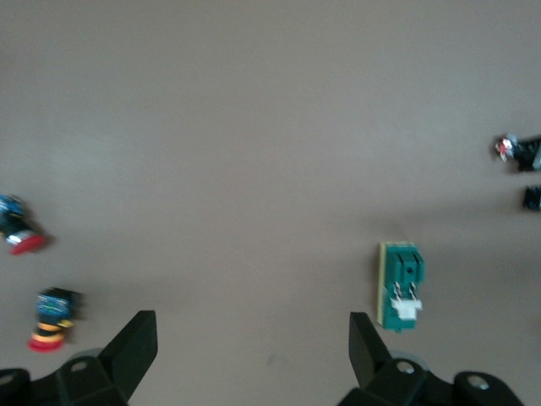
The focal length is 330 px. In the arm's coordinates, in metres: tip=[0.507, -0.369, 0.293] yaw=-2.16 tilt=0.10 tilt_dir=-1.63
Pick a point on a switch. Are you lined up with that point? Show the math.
Switch: at (400, 285)
Going straight down, the gripper lands at: (248, 242)
Gap right in the image: about 0.204 m
Gap up in the image: about -0.060 m
Image right, in the arm's axes = (cos(yaw), sin(yaw)) = (cos(-2.16), sin(-2.16)) = (-0.556, -0.831)
Image up, in the arm's axes = (-sin(yaw), cos(yaw)) = (0.831, -0.556)
Move = gap right * image right + gap up * image up = 0.204 * (-0.556, -0.831) + (-0.060) * (0.831, -0.556) = (-0.163, -0.136) m
New position = tip + move = (0.507, -0.369) + (-0.163, -0.136) = (0.344, -0.505) m
Length of the move = sqrt((-0.163)^2 + (-0.136)^2) = 0.212 m
Lined up (within 0.02 m)? 0.212 >= 0.02, so no
